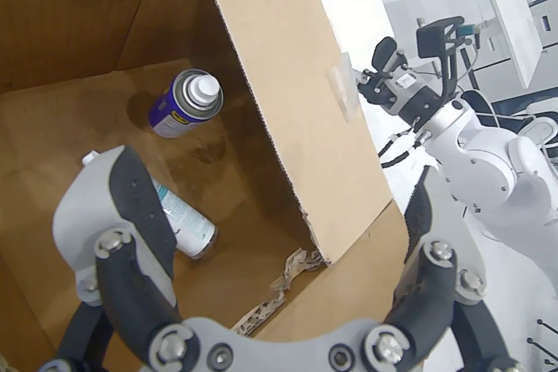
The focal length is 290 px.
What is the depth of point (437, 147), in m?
0.369
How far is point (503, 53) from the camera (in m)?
2.354
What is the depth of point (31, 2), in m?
0.149
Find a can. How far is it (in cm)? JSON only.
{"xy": [192, 98], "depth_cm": 23.0}
